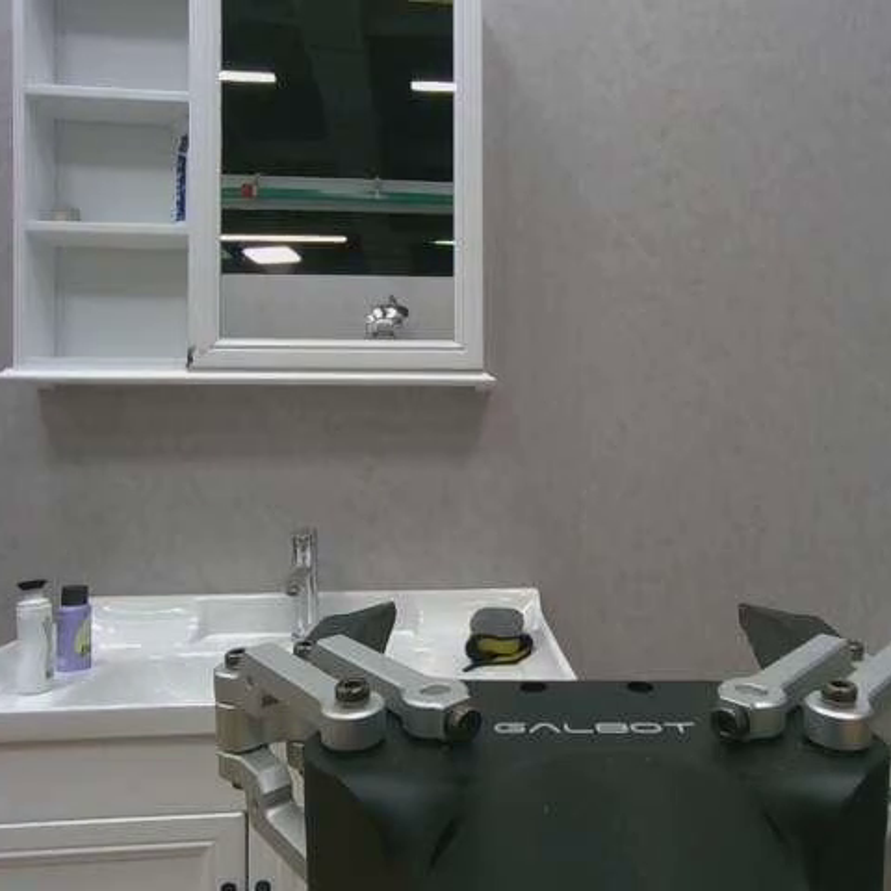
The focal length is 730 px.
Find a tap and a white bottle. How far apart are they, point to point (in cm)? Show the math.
Tap: at (305, 542), depth ≈ 119.7 cm
White bottle: at (36, 617), depth ≈ 93.8 cm
Gap in the image plane ≈ 28.0 cm
Depth gap = 119.7 - 93.8 = 25.9 cm
Total distance = √(gap in the image plane² + depth gap²) = √(28.0² + 25.9²) = 38.1 cm
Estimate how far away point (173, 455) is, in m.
1.259
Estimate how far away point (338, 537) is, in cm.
129.0
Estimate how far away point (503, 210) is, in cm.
131.3
